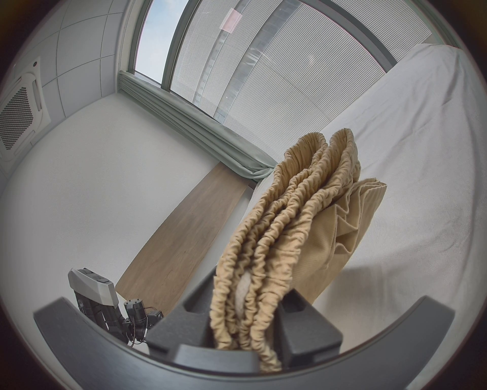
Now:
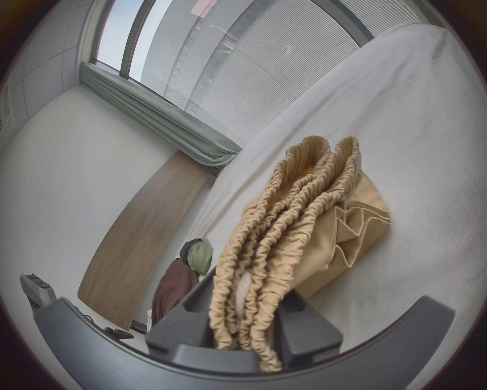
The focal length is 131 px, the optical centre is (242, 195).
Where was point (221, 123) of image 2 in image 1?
[260, 139]
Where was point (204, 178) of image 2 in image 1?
[243, 188]
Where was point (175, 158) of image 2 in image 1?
[217, 169]
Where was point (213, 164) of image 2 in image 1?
[252, 177]
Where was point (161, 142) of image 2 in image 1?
[203, 154]
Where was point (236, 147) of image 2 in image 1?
[274, 162]
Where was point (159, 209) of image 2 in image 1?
[204, 214]
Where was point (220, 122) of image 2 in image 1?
[260, 138]
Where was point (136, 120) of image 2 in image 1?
[179, 132]
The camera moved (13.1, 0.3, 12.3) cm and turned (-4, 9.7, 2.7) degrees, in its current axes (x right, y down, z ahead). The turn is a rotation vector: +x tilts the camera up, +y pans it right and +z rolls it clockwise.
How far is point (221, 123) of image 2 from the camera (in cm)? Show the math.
In image 1: (260, 139)
Lens distortion: too large to triangulate
Depth ≈ 107.0 cm
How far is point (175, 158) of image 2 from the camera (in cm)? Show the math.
In image 1: (217, 169)
Lens distortion: too large to triangulate
Depth ≈ 109.9 cm
